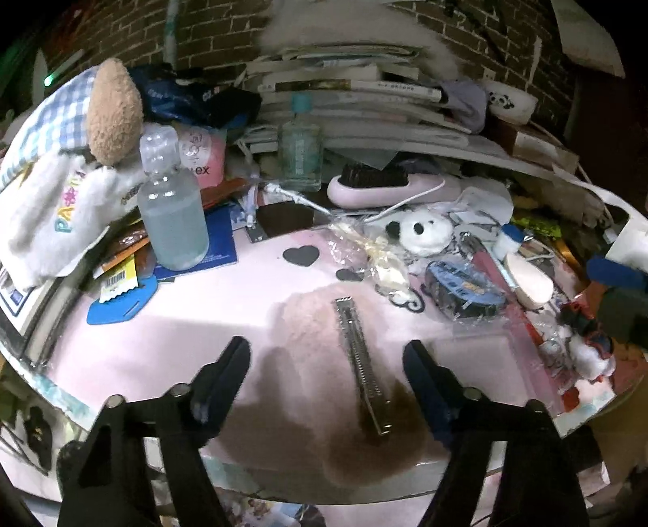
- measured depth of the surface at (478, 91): 24.6cm.
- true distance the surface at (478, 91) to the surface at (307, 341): 41.7cm.
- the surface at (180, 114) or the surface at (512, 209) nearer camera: The surface at (180, 114).
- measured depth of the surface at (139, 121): 11.7cm.
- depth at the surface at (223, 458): 9.2cm.
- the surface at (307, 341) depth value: 14.6cm.
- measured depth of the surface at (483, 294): 14.5cm.
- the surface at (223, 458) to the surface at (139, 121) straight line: 22.2cm.
